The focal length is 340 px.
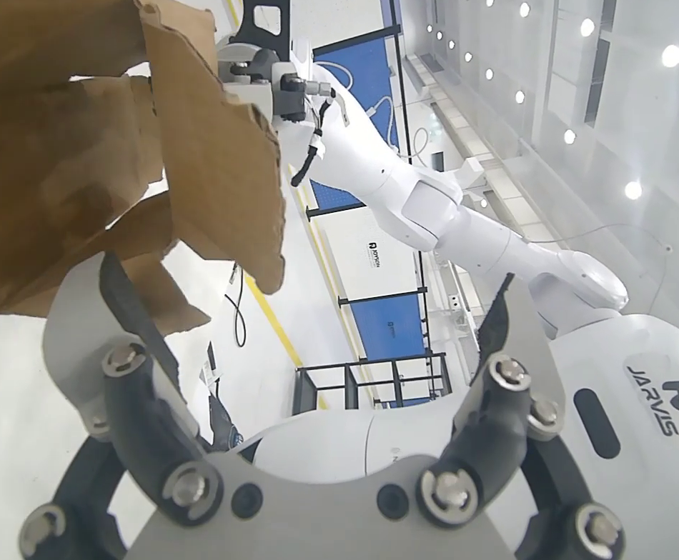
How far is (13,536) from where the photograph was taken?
202 millimetres

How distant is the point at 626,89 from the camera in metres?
3.631

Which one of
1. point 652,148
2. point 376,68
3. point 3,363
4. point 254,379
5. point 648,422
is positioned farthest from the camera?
point 652,148

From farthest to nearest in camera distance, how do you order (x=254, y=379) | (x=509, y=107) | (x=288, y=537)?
1. (x=509, y=107)
2. (x=254, y=379)
3. (x=288, y=537)

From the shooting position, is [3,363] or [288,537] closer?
[288,537]

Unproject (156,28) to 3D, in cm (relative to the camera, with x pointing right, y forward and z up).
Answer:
(-4.3, 7.3, 5.9)

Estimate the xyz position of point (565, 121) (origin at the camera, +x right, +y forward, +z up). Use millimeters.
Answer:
(3123, 4581, 2184)

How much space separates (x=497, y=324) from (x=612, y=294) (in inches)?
19.42

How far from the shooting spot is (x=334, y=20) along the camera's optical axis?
2.337 meters

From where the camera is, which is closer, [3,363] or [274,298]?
[3,363]

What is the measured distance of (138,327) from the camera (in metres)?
0.084

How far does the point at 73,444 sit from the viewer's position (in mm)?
260

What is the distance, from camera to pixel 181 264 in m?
0.440

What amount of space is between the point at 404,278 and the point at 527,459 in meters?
4.042

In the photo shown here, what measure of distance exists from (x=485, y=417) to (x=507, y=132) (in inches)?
273.16

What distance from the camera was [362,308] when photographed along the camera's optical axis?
4.140 metres

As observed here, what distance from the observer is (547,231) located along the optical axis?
523.0 centimetres

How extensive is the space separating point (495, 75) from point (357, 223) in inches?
169.48

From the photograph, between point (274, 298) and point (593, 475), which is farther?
point (274, 298)

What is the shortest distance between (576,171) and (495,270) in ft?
17.732

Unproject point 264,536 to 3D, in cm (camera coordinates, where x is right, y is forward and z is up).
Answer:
(-1.2, 5.5, -4.1)

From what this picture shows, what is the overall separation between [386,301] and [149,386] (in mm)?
4024

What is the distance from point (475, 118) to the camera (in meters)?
6.159
